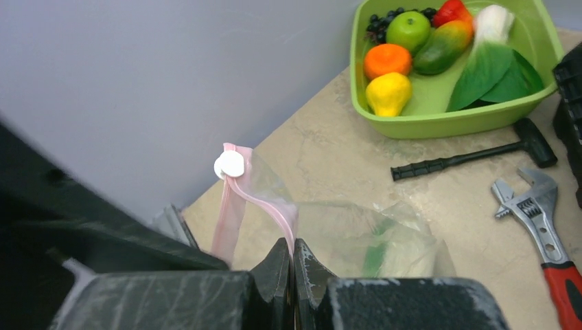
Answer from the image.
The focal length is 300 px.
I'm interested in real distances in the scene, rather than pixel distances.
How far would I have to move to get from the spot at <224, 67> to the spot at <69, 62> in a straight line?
Approximately 221 mm.
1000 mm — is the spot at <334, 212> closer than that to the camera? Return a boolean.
True
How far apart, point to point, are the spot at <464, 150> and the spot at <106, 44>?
Approximately 535 mm.
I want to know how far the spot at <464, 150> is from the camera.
Approximately 444 mm.
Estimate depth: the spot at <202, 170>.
Approximately 605 mm.
